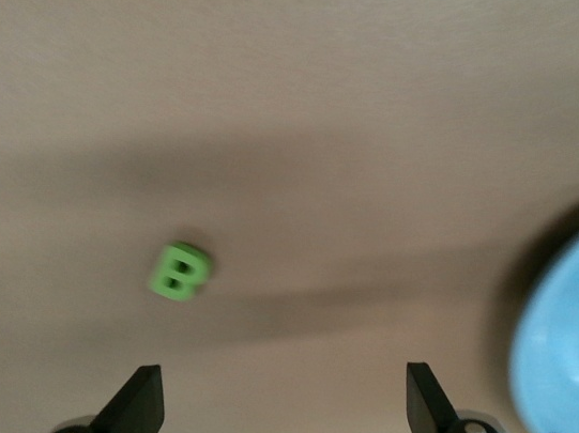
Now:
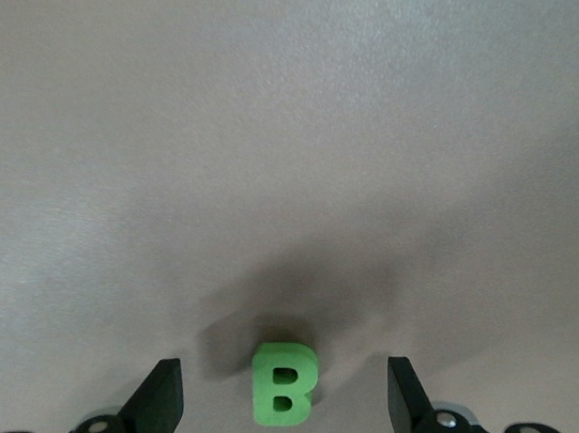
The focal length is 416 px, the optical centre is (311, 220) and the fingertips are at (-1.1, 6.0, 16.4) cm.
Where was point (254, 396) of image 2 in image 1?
[153, 270]
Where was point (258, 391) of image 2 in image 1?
[157, 268]
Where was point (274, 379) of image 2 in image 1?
[172, 265]
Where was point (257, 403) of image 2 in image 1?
[153, 276]
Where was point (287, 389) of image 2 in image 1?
[178, 275]
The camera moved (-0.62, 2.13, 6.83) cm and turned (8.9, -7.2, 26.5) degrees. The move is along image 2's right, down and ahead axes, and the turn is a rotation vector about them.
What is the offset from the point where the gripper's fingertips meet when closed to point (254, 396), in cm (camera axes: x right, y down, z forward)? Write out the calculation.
Same point in image 1: (153, 270)
Lens distortion: small
With the camera's turn undone = (153, 270) rotated by (-8.9, 7.2, -26.5) degrees = (257, 387)
Shift in y = 387 - 396 = -9 px, too small to triangulate
Estimated depth ≈ 15.9 cm
Right of the camera = (x - centre x) * depth / focal length = (254 - 311) * 15.9 / 416 = -2.2 cm
Down from the camera = (y - centre y) * depth / focal length = (396 - 220) * 15.9 / 416 = 6.7 cm
From the fingertips = (right, down, depth) - fingertips = (-2.2, 6.7, 15.9) - (-1.1, 6.0, 16.4) = (-1.1, 0.7, -0.5) cm
If I closed now, would that point be between the fingertips? yes
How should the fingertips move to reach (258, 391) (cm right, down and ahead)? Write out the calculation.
Same point in image 1: (157, 268)
Lens distortion: small, but the parallax is too slight for a reliable depth
Estimated depth ≈ 15.8 cm
Right of the camera = (x - centre x) * depth / focal length = (258 - 311) * 15.8 / 416 = -2.0 cm
Down from the camera = (y - centre y) * depth / focal length = (391 - 220) * 15.8 / 416 = 6.5 cm
From the fingertips = (right, down, depth) - fingertips = (-2.0, 6.5, 15.8) - (-1.1, 6.0, 16.4) = (-0.9, 0.5, -0.6) cm
If I closed now, would that point be between the fingertips? yes
